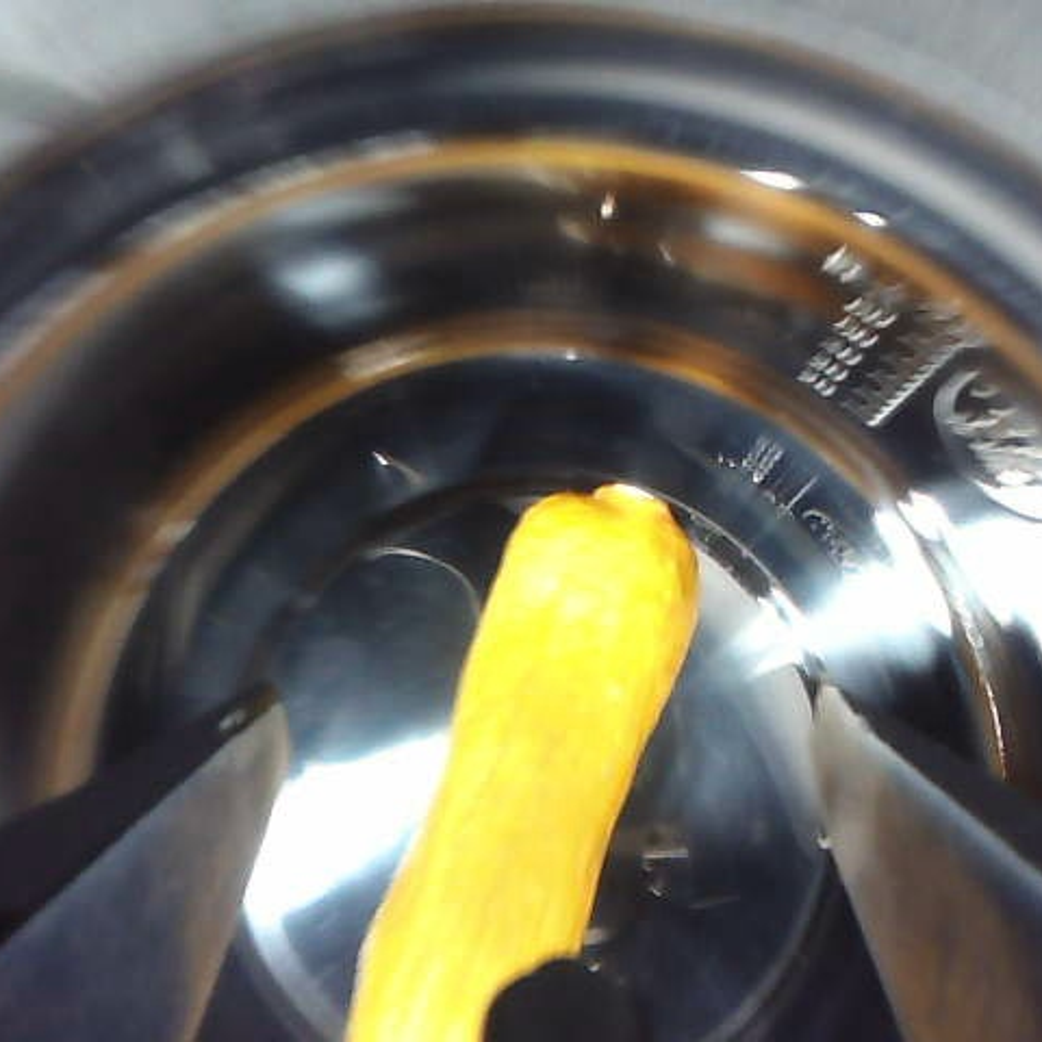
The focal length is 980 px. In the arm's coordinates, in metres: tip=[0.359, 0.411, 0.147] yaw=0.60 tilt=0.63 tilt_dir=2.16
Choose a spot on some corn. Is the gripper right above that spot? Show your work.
Corn: at (543, 752)
Spot straight below the gripper: (544, 719)
Gap right in the picture: about 0.000 m
Gap up in the picture: about -0.005 m
Picture right, in the arm's axes = (cos(yaw), sin(yaw)) = (cos(0.60), sin(0.60)) = (0.825, 0.565)
Picture up, in the arm's axes = (-sin(yaw), cos(yaw)) = (-0.565, 0.825)
Move = gap right * picture right + gap up * picture up = 0.000 * (0.825, 0.565) + (-0.005) * (-0.565, 0.825) = (0.003, -0.004) m
Target = tip + move = (0.359, 0.411) + (0.003, -0.004) = (0.362, 0.407) m
Distance to move = sqrt(0.003^2 + (-0.004)^2) = 0.005 m
Lined up (within 0.02 m)? 0.005 < 0.02, so yes
